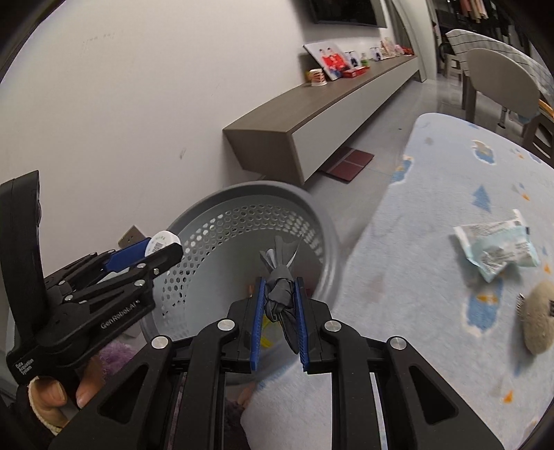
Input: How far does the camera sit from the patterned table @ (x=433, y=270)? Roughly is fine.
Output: Relative to the camera, the patterned table @ (x=433, y=270) sits at a depth of 17 centimetres.
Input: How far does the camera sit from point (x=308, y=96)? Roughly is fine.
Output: Relative to the camera, point (x=308, y=96) sits at a depth of 71 centimetres.
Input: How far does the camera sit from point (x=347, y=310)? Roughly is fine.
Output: Relative to the camera, point (x=347, y=310) sits at a depth of 18 centimetres.
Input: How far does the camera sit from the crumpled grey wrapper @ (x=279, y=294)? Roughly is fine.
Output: Relative to the camera, the crumpled grey wrapper @ (x=279, y=294) sits at a depth of 11 centimetres.
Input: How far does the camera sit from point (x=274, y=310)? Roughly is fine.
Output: Relative to the camera, point (x=274, y=310) sits at a depth of 11 centimetres.
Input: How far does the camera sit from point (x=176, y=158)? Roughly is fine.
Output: Relative to the camera, point (x=176, y=158) sits at a depth of 63 centimetres.
